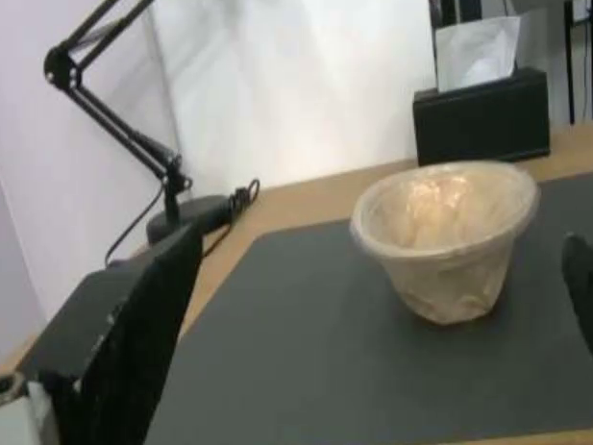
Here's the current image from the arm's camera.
Relative to the surface at (186,203), the surface at (64,252) is further back by 18.6cm.
The distance from the camera to the surface at (32,275) minus the distance to the surface at (413,263) comes out to 79.0cm.
The surface at (585,89) lies at roughly 255.9cm from the camera.
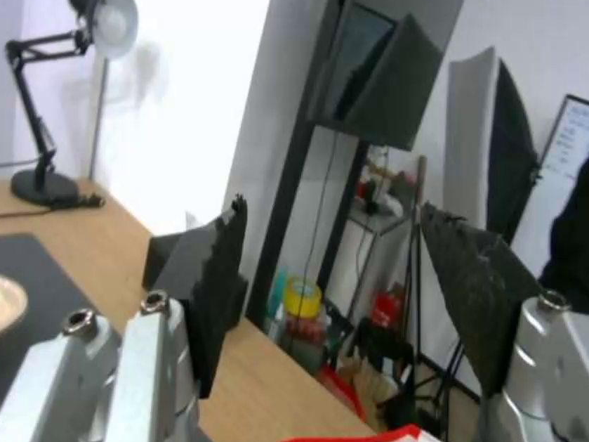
The distance from the camera to the surface at (27,95) minus the distance to the surface at (3,298) comes out to 35.3cm.
The surface at (373,349) lies at roughly 195.4cm from the camera.
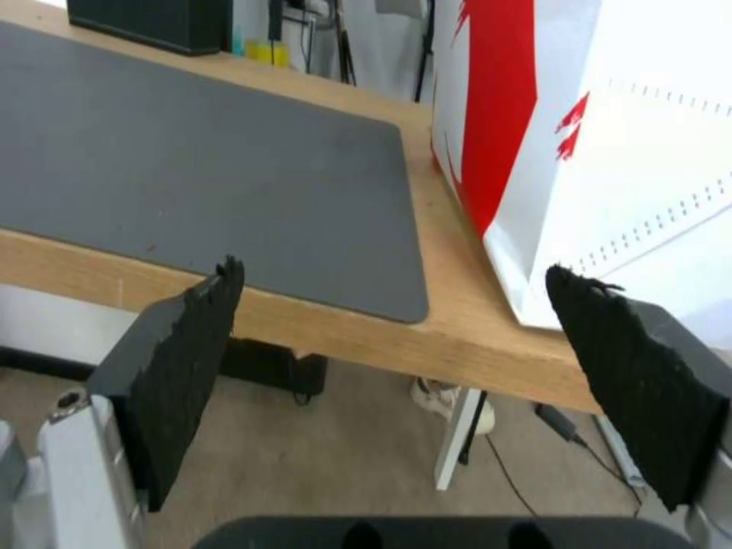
The distance from the camera to the surface at (295,29) minus the distance to the surface at (113,366) comes out to 163.0cm.
The surface at (726,325) lies at roughly 18.4cm from the camera.
